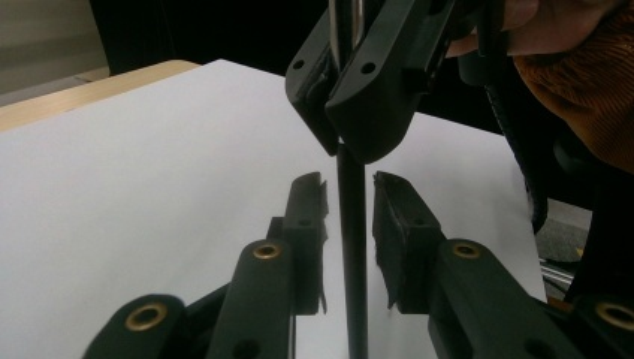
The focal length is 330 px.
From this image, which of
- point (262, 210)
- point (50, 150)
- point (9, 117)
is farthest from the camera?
point (9, 117)

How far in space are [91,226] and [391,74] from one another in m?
0.251

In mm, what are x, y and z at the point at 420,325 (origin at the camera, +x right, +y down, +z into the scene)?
(66, 93, 207)

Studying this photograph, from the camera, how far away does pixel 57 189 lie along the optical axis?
261mm

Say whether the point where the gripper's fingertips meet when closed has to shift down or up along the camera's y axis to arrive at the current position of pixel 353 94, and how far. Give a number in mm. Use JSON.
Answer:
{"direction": "up", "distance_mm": 25}

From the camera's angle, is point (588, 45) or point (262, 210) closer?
point (588, 45)

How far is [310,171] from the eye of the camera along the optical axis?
33.1 cm

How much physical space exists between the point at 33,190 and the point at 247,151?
0.179 metres

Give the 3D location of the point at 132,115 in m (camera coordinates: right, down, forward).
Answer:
(-0.214, -0.074, 0.373)

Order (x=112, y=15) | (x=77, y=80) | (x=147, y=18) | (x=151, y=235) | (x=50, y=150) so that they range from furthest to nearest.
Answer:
(x=77, y=80)
(x=147, y=18)
(x=112, y=15)
(x=50, y=150)
(x=151, y=235)

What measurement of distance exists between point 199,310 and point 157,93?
1.437 feet

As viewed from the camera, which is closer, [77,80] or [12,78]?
[12,78]

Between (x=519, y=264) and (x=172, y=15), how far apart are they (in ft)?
4.517

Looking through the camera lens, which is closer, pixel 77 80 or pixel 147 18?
pixel 147 18

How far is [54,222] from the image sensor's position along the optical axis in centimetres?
23.3

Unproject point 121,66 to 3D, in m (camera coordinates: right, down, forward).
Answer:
(-0.729, -0.421, 1.198)

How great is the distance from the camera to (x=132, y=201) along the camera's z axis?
0.856ft

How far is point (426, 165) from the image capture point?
37.1 cm

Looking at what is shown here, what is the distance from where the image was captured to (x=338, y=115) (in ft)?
0.226

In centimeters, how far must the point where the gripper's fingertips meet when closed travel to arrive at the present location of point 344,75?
5.2

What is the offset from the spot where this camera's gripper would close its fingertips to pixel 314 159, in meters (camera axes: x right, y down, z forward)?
(-0.013, -0.029, 0.235)

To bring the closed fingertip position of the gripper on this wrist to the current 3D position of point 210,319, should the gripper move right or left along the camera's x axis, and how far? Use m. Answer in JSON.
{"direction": "left", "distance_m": 0.030}

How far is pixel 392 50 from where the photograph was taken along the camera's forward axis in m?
0.070

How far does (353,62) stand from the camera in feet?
0.237

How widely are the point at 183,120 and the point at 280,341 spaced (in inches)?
14.90

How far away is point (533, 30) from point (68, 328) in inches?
11.20

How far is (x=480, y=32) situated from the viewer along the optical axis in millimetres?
109
